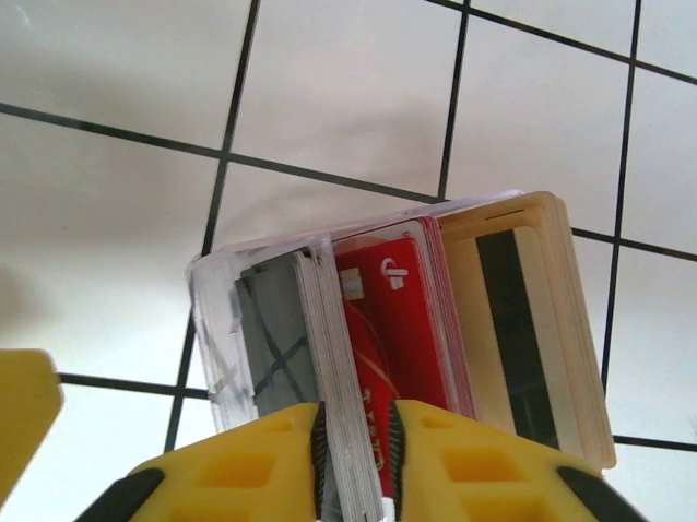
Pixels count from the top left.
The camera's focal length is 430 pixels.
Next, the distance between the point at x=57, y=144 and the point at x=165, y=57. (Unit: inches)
approximately 2.2 inches
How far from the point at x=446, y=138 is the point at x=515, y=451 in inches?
approximately 6.6 inches
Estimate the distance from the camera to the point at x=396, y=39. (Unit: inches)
approximately 8.1 inches
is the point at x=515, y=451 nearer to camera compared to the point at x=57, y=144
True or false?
true
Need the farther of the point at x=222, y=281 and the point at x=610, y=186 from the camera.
the point at x=610, y=186
